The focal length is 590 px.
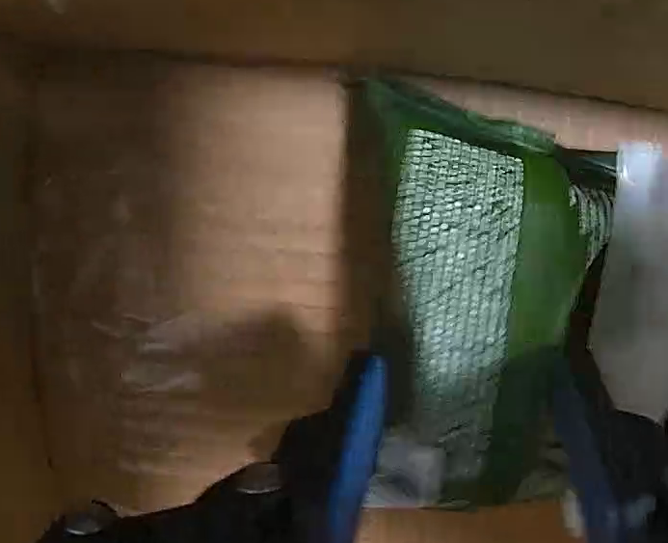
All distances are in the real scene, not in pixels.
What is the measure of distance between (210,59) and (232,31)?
36 millimetres

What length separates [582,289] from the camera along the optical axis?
12.7 centimetres

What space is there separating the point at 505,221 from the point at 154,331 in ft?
0.347

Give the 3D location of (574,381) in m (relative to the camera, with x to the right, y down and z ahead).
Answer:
(0.045, 0.022, 0.106)

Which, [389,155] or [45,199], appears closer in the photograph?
[389,155]

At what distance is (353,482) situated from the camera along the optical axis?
90 millimetres

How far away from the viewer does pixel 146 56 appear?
148mm

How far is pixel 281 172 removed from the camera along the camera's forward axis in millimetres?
160

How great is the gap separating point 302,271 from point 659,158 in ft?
0.325

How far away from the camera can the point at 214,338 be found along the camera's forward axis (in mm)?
172

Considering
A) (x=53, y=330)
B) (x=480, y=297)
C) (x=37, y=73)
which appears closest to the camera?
(x=480, y=297)

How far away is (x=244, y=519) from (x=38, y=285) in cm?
12.0

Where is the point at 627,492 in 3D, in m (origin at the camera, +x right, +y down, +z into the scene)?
(0.040, 0.033, 0.074)

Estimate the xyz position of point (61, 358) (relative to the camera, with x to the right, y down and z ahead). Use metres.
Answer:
(-0.087, 0.028, 0.172)

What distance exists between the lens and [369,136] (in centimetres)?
15.7

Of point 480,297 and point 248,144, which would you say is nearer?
point 480,297

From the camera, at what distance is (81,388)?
0.575 feet

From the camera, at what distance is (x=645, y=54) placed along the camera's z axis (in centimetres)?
9.1

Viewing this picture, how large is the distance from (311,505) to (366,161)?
10.2cm

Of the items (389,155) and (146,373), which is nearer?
(389,155)

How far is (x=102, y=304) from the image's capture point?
168mm

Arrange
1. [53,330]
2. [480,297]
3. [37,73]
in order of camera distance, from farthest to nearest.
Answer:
[53,330] → [37,73] → [480,297]

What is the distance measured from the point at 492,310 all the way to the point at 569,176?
37 mm
